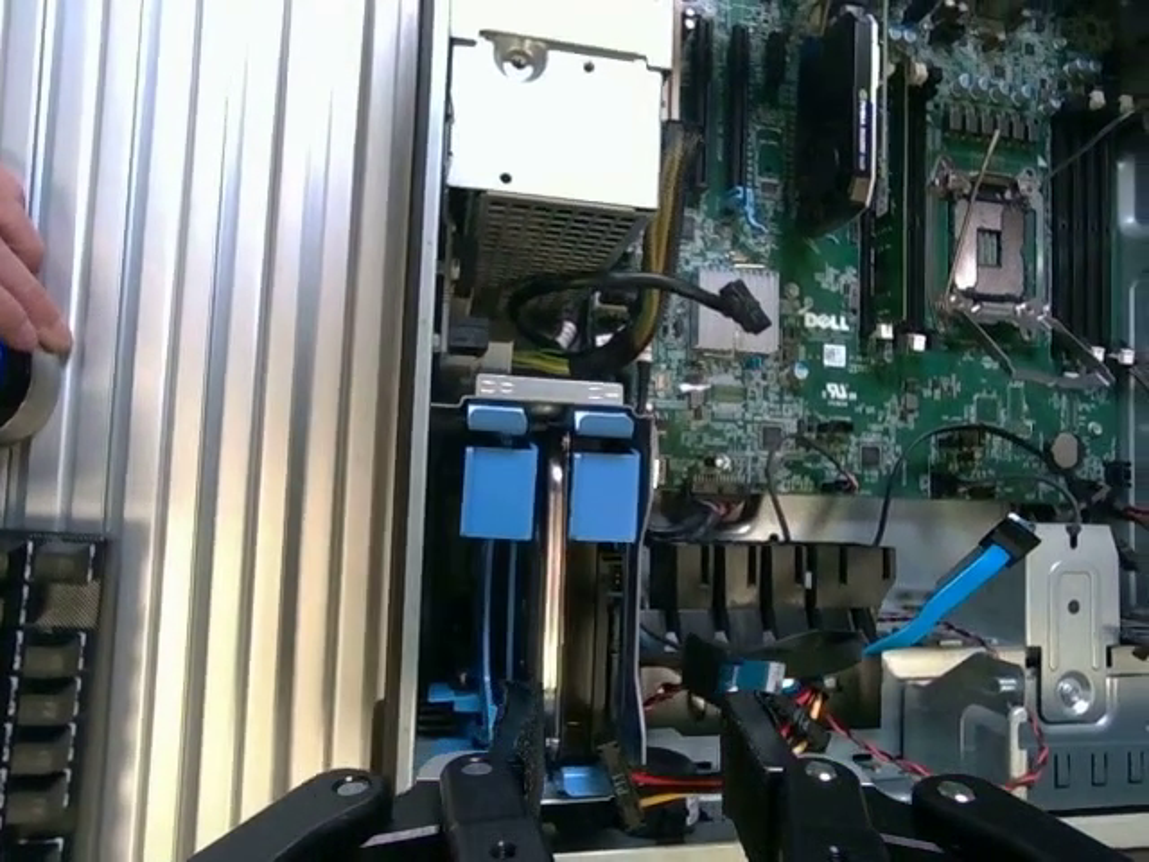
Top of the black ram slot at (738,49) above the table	3.1 cm
